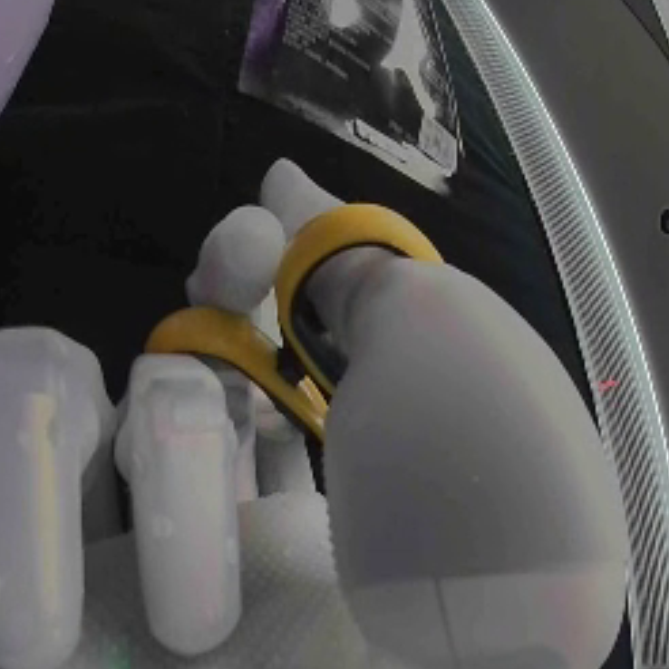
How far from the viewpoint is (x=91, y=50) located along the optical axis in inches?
26.10

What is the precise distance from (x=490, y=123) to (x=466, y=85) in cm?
19.3

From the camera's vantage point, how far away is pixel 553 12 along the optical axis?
125.8cm

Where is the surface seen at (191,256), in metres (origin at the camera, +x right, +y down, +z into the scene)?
(-0.266, -0.115, 0.645)

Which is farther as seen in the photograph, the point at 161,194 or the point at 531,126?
the point at 531,126

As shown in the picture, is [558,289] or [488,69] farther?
[488,69]

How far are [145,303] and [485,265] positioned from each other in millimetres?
969

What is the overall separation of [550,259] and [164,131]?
1407mm

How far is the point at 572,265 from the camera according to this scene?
127.7 cm

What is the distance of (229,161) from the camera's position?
29.73 inches

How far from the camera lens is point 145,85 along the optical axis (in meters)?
0.708

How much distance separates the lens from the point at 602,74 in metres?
1.104

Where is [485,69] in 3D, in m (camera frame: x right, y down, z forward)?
(0.796, -1.091, 1.622)

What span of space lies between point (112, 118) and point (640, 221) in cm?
161.9

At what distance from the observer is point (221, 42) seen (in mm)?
869

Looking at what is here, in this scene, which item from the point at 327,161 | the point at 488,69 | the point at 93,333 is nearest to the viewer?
the point at 93,333

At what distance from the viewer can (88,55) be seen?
0.656m

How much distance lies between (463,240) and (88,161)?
3.333ft

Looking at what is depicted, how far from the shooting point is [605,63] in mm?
1084

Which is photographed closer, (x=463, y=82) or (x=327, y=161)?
(x=327, y=161)

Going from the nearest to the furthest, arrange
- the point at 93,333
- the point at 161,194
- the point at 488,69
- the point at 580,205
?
the point at 93,333
the point at 161,194
the point at 580,205
the point at 488,69

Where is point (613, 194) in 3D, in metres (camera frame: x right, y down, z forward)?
(1.056, -0.411, 1.118)

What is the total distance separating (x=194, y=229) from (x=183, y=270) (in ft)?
0.256
